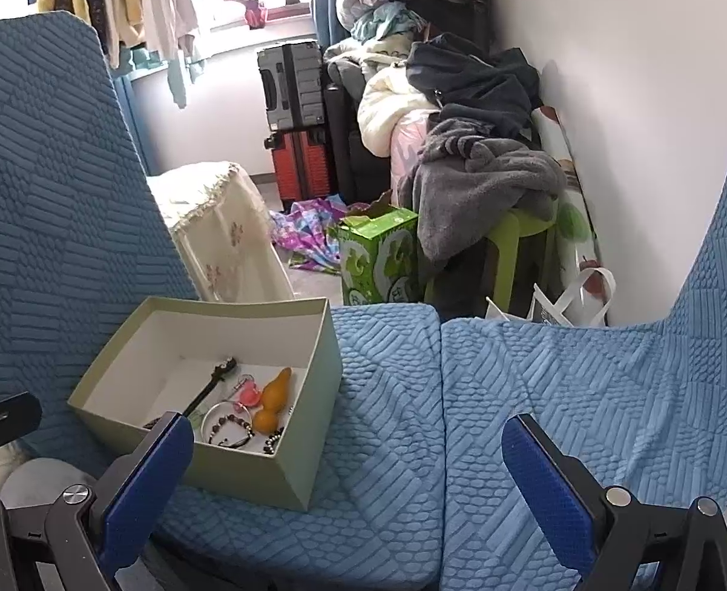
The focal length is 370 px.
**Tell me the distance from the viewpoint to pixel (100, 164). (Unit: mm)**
About 332 millimetres

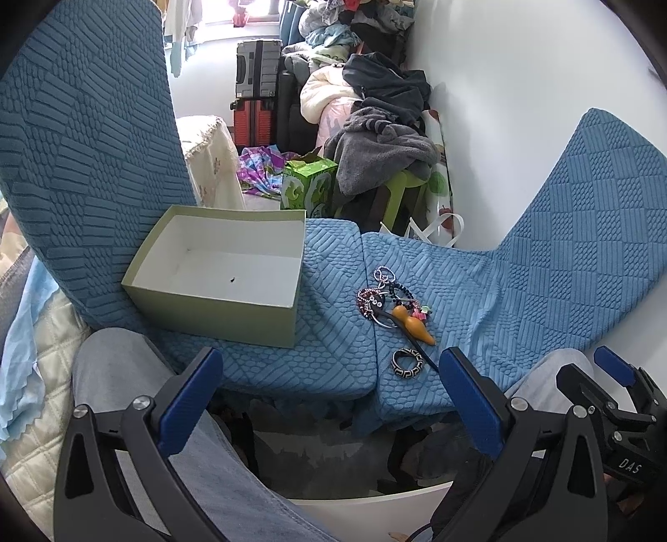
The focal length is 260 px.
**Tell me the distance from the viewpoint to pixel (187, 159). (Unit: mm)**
About 462 millimetres

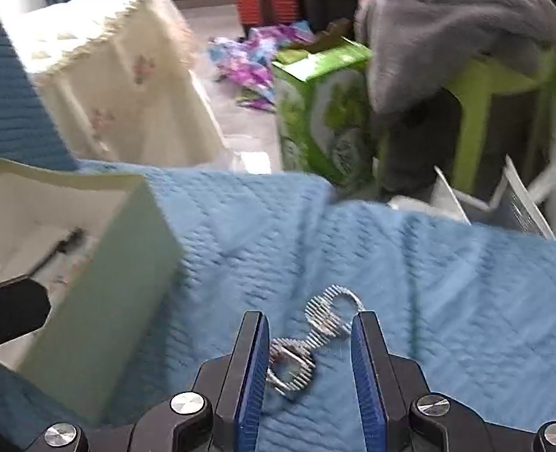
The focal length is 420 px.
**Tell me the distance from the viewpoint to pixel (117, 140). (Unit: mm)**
About 663 millimetres

